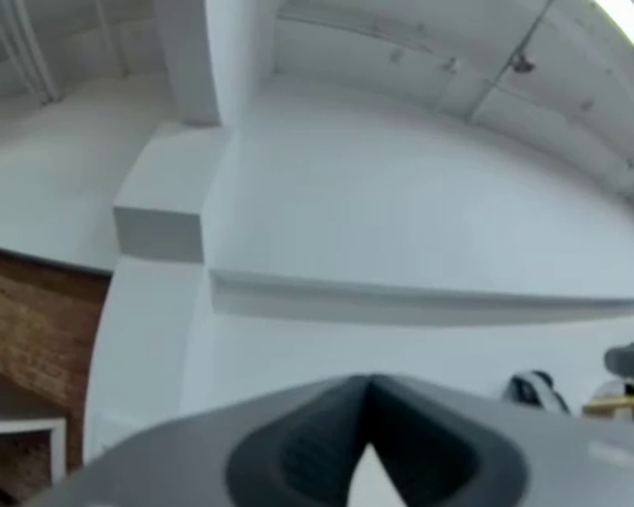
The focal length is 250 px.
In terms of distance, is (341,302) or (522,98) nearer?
(341,302)

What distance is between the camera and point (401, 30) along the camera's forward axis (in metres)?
1.406

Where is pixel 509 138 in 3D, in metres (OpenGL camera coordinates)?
(1.772, 1.116, -1.792)

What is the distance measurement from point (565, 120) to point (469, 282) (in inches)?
84.42

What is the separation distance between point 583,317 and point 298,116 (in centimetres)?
251.8

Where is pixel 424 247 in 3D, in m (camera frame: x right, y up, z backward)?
(0.519, 0.028, -1.131)

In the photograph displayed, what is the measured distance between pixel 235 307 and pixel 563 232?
7.423 feet

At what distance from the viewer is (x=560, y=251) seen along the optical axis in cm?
124.2

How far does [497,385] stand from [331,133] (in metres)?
1.723

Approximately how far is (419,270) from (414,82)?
5.133ft

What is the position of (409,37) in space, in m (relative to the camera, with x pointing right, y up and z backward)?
(0.621, 1.630, -1.420)

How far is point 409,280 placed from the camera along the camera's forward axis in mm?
1047

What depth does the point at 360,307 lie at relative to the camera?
114.5 centimetres

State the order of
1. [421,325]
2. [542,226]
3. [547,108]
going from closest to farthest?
1. [421,325]
2. [542,226]
3. [547,108]

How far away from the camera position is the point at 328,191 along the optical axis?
1229 millimetres

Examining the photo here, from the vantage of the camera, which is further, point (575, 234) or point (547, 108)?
point (547, 108)

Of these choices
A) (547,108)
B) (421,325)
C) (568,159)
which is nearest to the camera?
(421,325)

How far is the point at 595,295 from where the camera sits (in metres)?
1.103

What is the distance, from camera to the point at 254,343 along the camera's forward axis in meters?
1.040

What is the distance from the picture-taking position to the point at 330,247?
1.087 meters

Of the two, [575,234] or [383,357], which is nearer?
[383,357]

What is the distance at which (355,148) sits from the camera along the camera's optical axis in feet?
4.586

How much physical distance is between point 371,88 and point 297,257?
1.593 m
